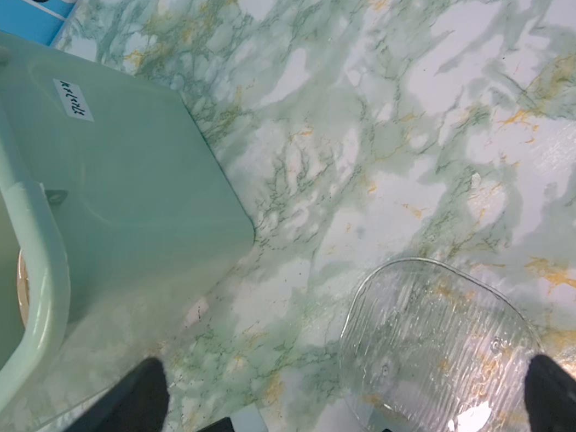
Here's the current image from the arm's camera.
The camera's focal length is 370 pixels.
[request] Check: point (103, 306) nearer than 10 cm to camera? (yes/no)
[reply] No.
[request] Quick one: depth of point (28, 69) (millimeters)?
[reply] 277 mm.
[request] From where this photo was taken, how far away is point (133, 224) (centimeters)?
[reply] 26.9 cm.
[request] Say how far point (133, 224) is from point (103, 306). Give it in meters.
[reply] 0.050 m.
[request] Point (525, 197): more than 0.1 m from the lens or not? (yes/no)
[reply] Yes.
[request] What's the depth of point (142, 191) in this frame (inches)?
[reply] 11.5 in.
